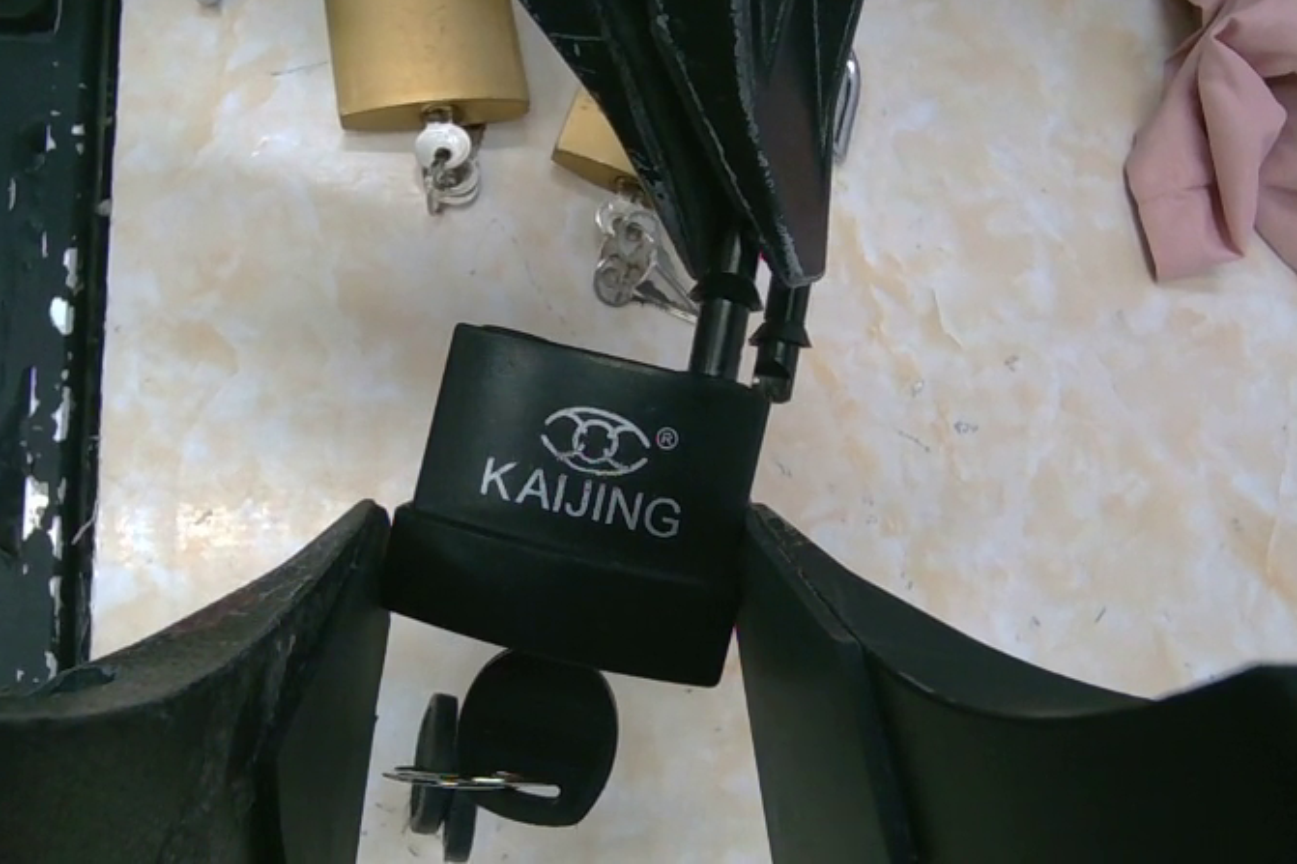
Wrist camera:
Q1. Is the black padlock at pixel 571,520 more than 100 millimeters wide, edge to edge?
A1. No

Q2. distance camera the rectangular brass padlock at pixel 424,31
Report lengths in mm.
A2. 290 millimeters

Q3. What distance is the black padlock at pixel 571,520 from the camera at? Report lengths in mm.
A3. 127 millimeters

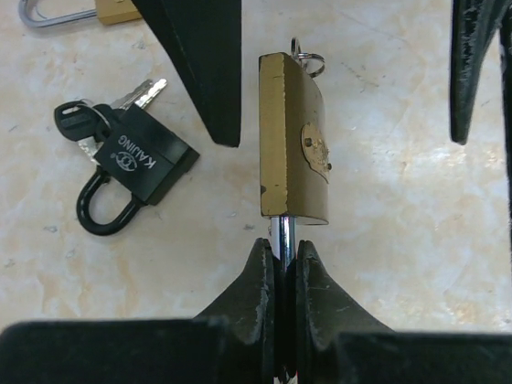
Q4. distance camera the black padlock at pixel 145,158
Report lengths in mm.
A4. 256 millimeters

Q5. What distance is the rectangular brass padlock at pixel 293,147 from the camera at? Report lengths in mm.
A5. 121 millimeters

